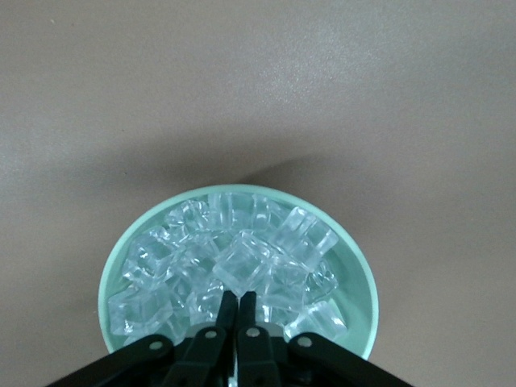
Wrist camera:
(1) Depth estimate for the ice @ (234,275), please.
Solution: 16.7 cm
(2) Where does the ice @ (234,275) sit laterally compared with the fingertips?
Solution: 0.3 cm to the left
